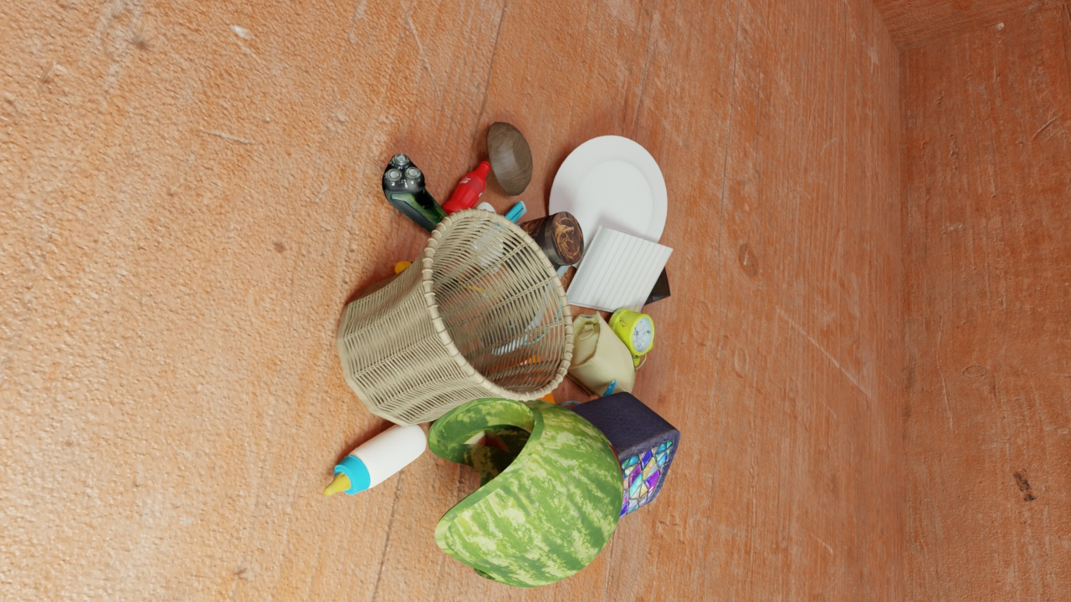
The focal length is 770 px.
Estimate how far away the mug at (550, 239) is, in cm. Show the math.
Edge pixels: (539, 217), (577, 263)
Real size ≈ 9.1 cm
Apparent size = √((577 − 539)² + (263 − 217)²) = 60 px
Distance from the camera = focal length × real size / apparent size = 770 × 9.1 / 60 = 116.8 cm
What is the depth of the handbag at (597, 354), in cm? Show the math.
Edge pixels: (599, 314), (599, 396)
Real size ≈ 13.7 cm
Apparent size = 396 − 314 = 82 px
Distance from the camera = focal length × real size / apparent size = 770 × 13.7 / 82 = 128.6 cm
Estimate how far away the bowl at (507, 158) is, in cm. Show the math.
Edge pixels: (500, 122), (518, 195)
Real size ≈ 11.6 cm
Apparent size = √((518 − 500)² + (195 − 122)²) = 75 px
Distance from the camera = focal length × real size / apparent size = 770 × 11.6 / 75 = 119.1 cm
